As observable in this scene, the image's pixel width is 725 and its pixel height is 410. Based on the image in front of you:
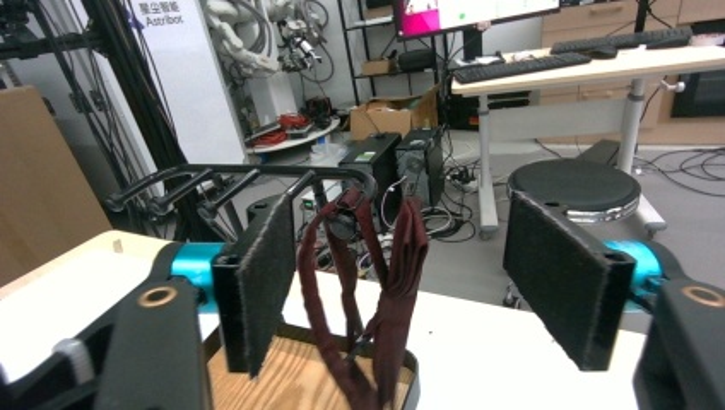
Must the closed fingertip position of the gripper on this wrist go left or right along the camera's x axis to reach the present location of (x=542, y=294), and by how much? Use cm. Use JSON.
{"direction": "right", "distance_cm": 3.4}

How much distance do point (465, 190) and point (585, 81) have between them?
2.991 ft

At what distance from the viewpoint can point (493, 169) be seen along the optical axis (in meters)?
2.14

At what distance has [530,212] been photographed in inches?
3.66

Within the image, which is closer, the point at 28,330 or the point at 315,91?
the point at 28,330

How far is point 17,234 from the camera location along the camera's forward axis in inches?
61.59

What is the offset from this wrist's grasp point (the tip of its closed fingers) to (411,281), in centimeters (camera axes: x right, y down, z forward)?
(0.6, 1.7, 0.2)

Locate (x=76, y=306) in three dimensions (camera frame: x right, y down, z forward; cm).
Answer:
(-37.3, 13.4, 48.1)

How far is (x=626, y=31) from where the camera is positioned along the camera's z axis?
1.80 meters

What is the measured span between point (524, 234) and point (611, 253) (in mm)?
26

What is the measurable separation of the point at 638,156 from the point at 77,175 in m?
2.85

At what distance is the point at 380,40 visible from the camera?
303.1 cm

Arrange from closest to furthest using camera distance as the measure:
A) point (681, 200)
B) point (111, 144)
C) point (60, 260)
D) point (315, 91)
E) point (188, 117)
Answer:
point (60, 260)
point (111, 144)
point (681, 200)
point (188, 117)
point (315, 91)

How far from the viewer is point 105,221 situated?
1.86m

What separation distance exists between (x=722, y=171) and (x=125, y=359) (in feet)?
7.93

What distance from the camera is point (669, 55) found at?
112.5cm

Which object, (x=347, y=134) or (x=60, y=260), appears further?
(x=347, y=134)

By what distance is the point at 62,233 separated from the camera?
1699 millimetres

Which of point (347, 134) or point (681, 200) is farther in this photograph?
point (347, 134)

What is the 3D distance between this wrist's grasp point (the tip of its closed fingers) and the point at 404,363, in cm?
23.0

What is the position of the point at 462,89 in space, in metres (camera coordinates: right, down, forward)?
(0.324, -0.371, 1.199)

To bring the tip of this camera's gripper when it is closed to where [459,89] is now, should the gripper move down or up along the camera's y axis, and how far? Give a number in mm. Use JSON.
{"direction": "up", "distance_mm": 378}

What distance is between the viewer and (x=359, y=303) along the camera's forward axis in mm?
407

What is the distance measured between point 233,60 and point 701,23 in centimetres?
257.2

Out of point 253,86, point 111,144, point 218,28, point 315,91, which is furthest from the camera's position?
point 315,91

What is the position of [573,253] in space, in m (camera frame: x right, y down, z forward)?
(0.043, 0.010, 0.076)

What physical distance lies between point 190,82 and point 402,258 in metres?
2.36
